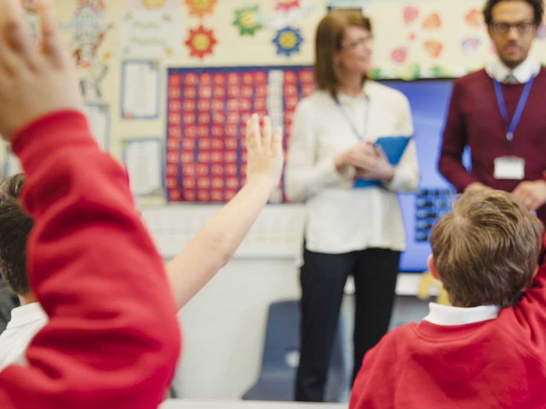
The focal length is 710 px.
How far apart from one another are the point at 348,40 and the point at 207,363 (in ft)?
6.47

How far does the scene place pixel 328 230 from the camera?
2878 millimetres

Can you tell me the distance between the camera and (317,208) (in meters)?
2.93

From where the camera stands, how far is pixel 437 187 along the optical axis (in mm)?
3511

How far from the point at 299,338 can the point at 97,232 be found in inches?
122

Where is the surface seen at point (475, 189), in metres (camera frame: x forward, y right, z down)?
(2.27, 0.66, -0.05)

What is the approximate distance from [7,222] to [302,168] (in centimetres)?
185

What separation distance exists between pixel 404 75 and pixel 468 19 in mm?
428

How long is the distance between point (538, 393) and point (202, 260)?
65 cm

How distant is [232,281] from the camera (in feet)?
12.8

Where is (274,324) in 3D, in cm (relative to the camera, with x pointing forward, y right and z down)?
(375, 1, 63)

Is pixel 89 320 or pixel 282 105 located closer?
pixel 89 320

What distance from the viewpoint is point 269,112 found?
386 centimetres

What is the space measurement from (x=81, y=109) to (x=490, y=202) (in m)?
1.04

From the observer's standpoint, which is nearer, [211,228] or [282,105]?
[211,228]

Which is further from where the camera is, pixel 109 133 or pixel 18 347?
pixel 109 133

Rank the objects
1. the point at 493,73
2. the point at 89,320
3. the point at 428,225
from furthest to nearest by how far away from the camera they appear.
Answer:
1. the point at 428,225
2. the point at 493,73
3. the point at 89,320

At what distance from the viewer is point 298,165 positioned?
10.0 feet

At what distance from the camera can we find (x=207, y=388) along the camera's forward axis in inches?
155

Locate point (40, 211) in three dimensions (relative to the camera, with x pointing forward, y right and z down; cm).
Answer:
(55, -17, 1)

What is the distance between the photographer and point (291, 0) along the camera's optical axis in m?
3.85

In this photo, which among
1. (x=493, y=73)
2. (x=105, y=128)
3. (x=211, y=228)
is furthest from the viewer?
(x=105, y=128)

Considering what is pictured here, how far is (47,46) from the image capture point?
53 centimetres
